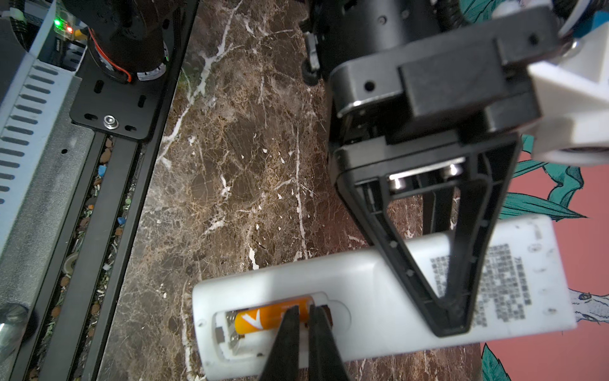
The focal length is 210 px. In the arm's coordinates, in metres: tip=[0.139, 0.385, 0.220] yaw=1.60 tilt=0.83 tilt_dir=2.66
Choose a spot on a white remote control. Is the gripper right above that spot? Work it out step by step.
White remote control: at (379, 284)
Spot straight below the gripper: (223, 275)
Offset right in the picture ≈ 0.035 m
Offset up in the picture ≈ 0.013 m, after correcting for the viewing angle (in raw pixels, the point is below the landing spot)
Picture right, in the arm's axes = (cos(yaw), sin(yaw)) = (cos(1.60), sin(1.60)) = (-0.029, 1.000)
Picture up, in the arm's axes = (-sin(yaw), cos(yaw)) = (-1.000, -0.029)
Move = offset right * picture right + offset up * picture up = 0.035 * (-0.029, 1.000) + 0.013 * (-1.000, -0.029) = (-0.014, 0.035) m
New position = tip + move = (0.139, 0.385) + (-0.014, 0.035) = (0.125, 0.420) m
Distance to move = sqrt((-0.014)^2 + 0.035^2) = 0.038 m
Lined up (within 0.02 m)? 0.038 >= 0.02, so no
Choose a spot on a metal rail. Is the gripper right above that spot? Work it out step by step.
Metal rail: at (108, 197)
Spot straight below the gripper: (223, 275)
Offset right in the picture ≈ -0.126 m
Offset up in the picture ≈ 0.083 m
Picture right, in the arm's axes = (cos(yaw), sin(yaw)) = (cos(1.60), sin(1.60)) = (-0.029, 1.000)
Picture up, in the arm's axes = (-sin(yaw), cos(yaw)) = (-1.000, -0.029)
Move = offset right * picture right + offset up * picture up = -0.126 * (-0.029, 1.000) + 0.083 * (-1.000, -0.029) = (-0.079, -0.128) m
New position = tip + move = (0.139, 0.385) + (-0.079, -0.128) = (0.060, 0.257) m
Distance to move = sqrt((-0.079)^2 + (-0.128)^2) = 0.150 m
Lined up (within 0.02 m)? 0.150 >= 0.02, so no
